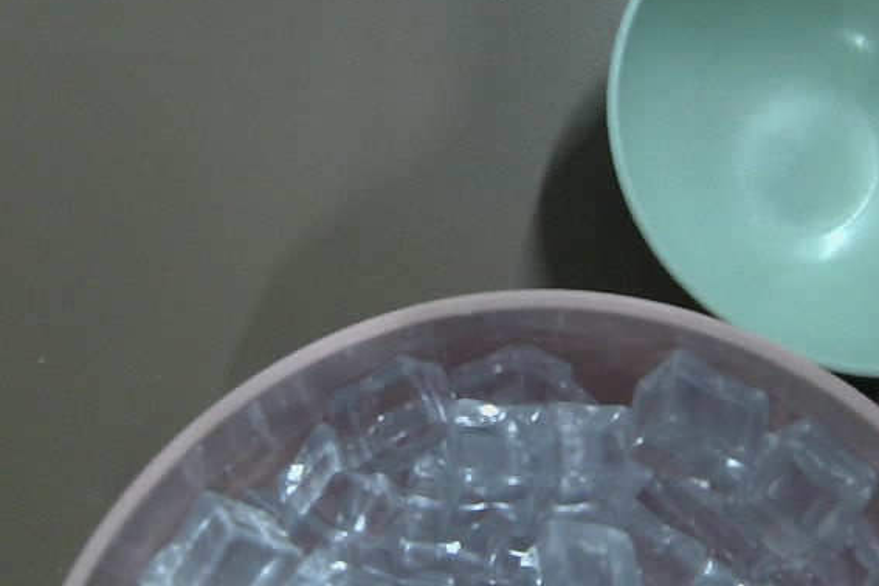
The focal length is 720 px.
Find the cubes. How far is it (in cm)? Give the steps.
Pixel: (513, 501)
Opposite edges: (225, 483), (875, 483)
Size in pixels = 875 − 225 = 650 px
Actual size ≈ 13.6 cm
Distance = focal length × actual size / size in pixels = 720 × 13.6 / 650 = 15.1 cm
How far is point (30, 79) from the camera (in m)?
0.246
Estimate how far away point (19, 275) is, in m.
0.239
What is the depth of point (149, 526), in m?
0.144
